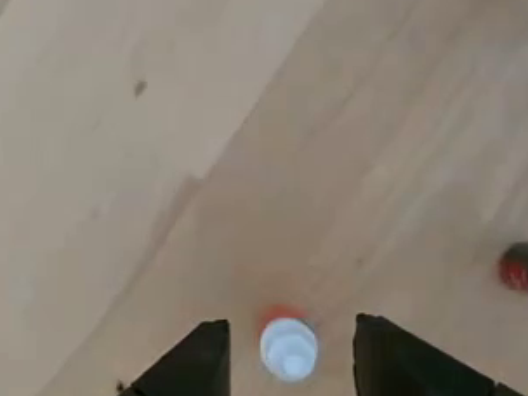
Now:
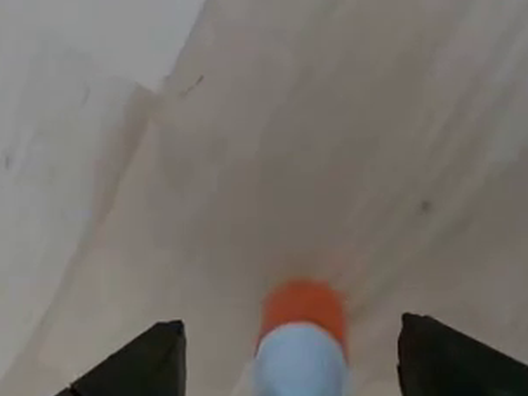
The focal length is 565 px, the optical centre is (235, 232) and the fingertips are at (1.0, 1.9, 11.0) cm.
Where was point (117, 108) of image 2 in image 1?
[172, 188]
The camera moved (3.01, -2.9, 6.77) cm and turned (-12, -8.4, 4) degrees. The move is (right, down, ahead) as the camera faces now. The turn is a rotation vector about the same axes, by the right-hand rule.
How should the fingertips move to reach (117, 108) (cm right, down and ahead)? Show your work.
In image 1: (172, 188)
Lens distortion: small
Corrected for the turn = (172, 188) rotated by (12, 8.4, -4) degrees = (247, 67)
Disparity in x = 247 - 117 = 130 px
Pixels from centre = 247 - 235 = 12 px
Depth = (focal length * move right - pixels from centre * move ahead) / disparity = (565 * 3.01 - 12 * 6.77) / 130 = (1700.65 - 81.24) / 130 = 1619.41 / 130 = 12.5 cm
Right of the camera = (x - centre x) * depth / focal length = (117 - 235) * 12.5 / 565 = -2.6 cm
Down from the camera = (y - centre y) * depth / focal length = (108 - 232) * 12.5 / 565 = -2.7 cm
Offset = (right, down, depth) - fingertips = (-2.6, -2.7, 12.5) - (1.0, 1.9, 11.0) = (-3.6, -4.6, 1.5) cm
Would closing now pinch that exact spot? no
